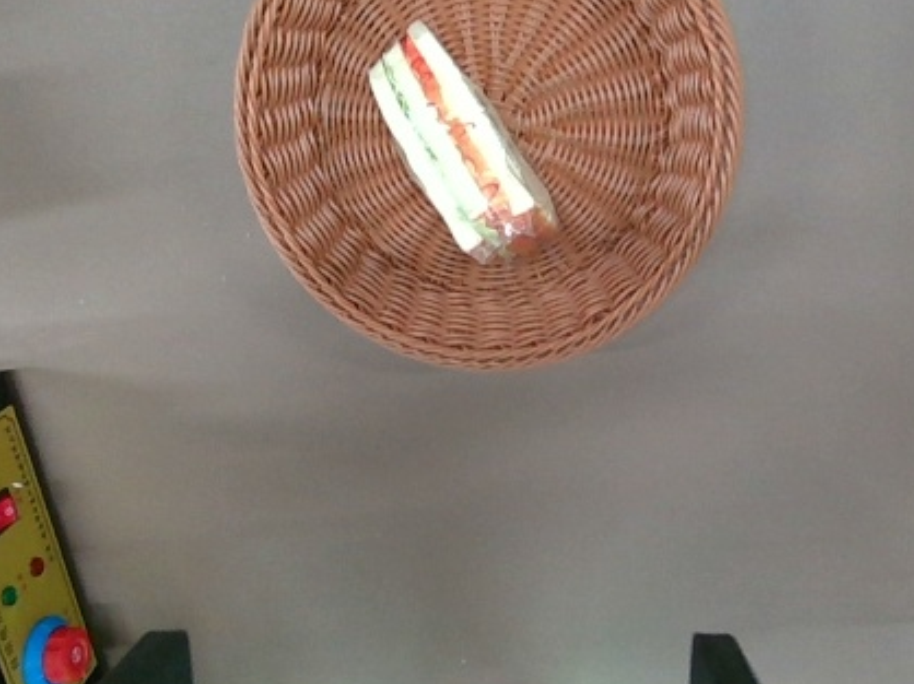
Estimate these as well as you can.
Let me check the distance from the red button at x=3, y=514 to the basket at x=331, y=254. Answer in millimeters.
305 mm.
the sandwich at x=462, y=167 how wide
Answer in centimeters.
5.5 cm.
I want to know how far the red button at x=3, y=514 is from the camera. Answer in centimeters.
59.4 cm.
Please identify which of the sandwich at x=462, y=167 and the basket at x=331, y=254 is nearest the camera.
The sandwich.
